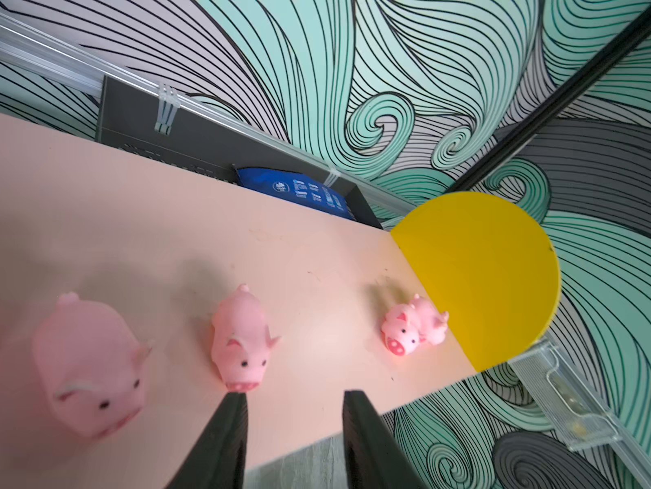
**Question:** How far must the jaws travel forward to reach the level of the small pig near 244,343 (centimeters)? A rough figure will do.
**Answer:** 4 cm.

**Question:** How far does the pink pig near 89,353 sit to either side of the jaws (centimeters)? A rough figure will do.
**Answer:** Left 7 cm.

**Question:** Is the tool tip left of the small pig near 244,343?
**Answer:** No.

